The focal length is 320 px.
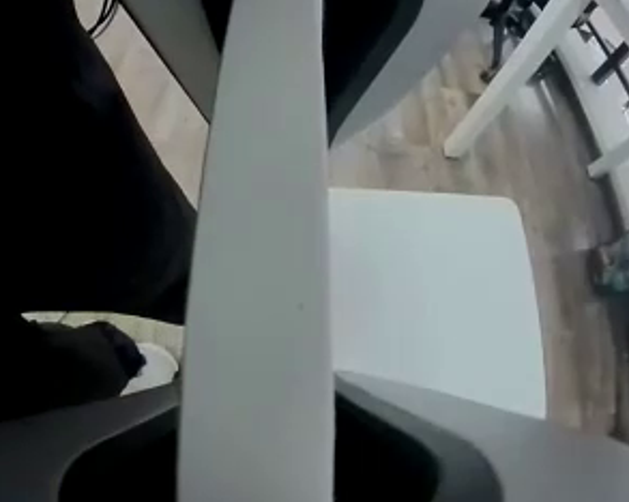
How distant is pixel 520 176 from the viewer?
1.052 m

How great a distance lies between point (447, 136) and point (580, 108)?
84.8cm

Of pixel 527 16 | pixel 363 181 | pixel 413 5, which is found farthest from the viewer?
pixel 527 16

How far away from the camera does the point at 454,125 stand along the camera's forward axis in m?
1.066

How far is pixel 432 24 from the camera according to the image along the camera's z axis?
9.1 centimetres

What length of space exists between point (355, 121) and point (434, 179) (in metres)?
0.968

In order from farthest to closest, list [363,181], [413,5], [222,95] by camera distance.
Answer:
[363,181]
[413,5]
[222,95]

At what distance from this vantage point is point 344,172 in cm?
96.1

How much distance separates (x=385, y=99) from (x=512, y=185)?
1.148m

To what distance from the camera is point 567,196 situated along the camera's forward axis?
106.5cm

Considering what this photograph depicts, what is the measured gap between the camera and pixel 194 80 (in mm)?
99

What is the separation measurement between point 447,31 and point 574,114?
65.52 inches

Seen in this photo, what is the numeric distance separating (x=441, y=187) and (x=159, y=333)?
942mm

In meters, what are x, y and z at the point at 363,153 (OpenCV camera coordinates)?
(0.159, -0.305, 0.987)

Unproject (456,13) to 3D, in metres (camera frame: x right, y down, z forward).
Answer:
(0.050, -0.078, 0.088)

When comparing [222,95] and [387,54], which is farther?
[387,54]

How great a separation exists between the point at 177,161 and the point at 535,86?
4.976 feet

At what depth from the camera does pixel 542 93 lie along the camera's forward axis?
119.2cm

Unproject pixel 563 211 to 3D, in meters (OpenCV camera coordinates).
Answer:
(0.918, -0.121, 1.044)

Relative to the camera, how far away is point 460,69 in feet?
3.772

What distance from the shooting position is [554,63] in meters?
1.244

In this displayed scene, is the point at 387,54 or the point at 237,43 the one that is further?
the point at 387,54
